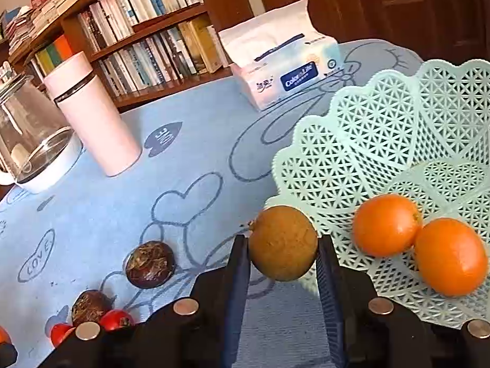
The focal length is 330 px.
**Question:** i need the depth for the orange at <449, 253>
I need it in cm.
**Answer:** 14.1 centimeters

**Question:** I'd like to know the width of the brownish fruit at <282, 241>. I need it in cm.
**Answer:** 2.4 centimeters

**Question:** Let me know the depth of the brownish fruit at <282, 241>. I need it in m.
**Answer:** 0.109 meters

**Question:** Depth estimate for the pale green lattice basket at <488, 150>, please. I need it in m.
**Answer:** 0.212 meters

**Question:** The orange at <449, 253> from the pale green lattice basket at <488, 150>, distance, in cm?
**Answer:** 11.7 centimeters

